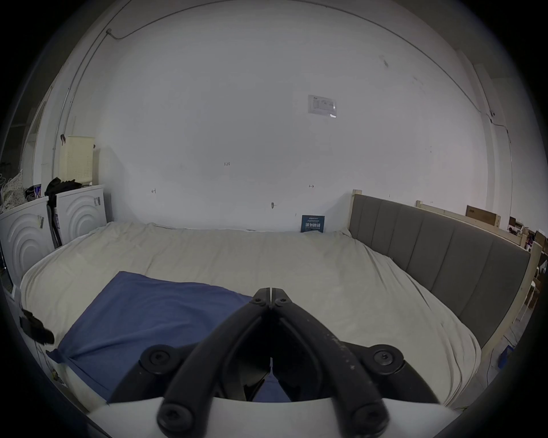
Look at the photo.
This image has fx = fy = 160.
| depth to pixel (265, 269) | 24.8 inches |
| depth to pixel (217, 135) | 40.5 inches |
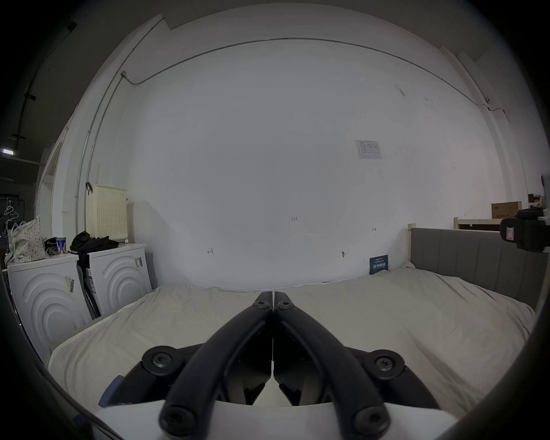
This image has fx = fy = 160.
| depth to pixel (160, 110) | 47.5 inches |
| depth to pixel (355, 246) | 43.9 inches |
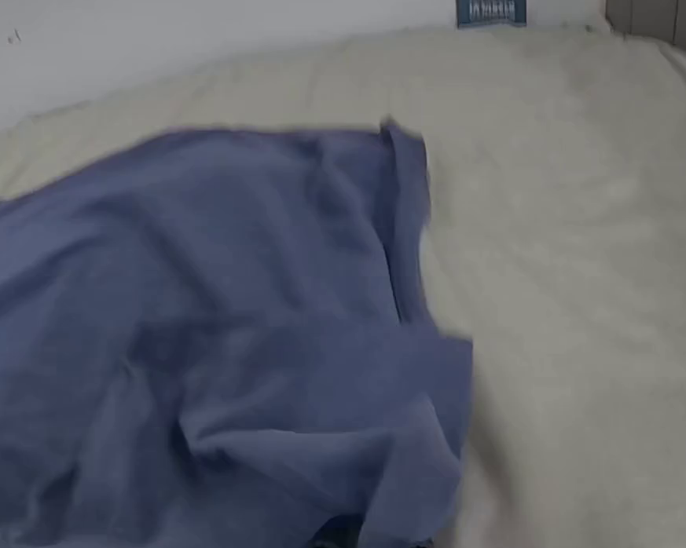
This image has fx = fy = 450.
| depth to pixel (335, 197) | 11.2 inches |
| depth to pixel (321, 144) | 13.4 inches |
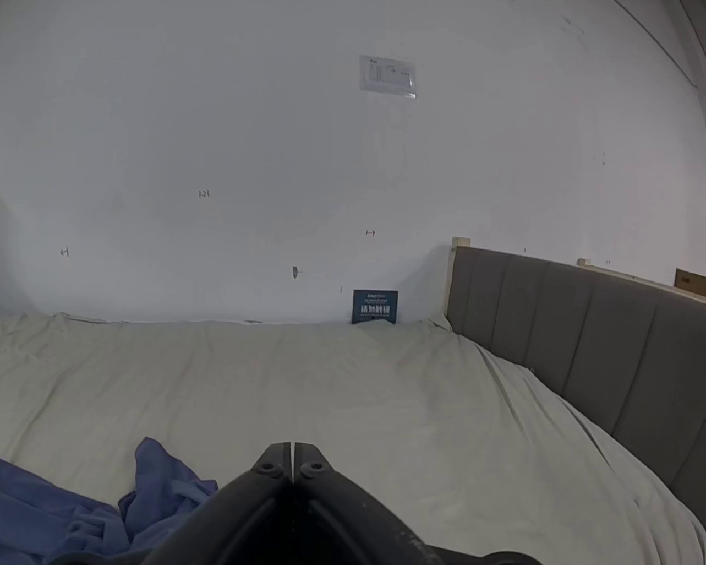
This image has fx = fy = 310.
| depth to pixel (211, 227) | 41.2 inches |
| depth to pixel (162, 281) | 40.6 inches |
